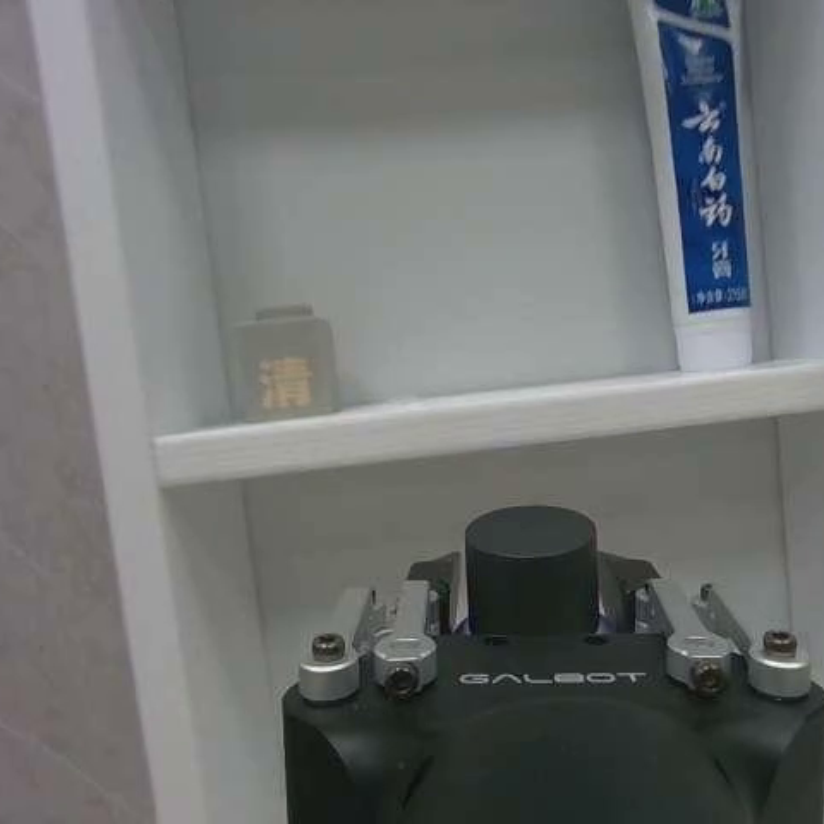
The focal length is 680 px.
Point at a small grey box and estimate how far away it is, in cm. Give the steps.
Location: (284, 347)
Edge pixels: (237, 368), (334, 358)
Size in the image = √((334 - 237)² + (368 - 358)²) = 98 px
True size ≈ 3.8 cm
Distance from the camera = focal length × true size / size in the image = 680 × 3.8 / 98 = 26.4 cm
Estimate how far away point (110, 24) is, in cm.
23.4
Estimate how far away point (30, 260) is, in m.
0.32
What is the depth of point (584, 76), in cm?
31.0
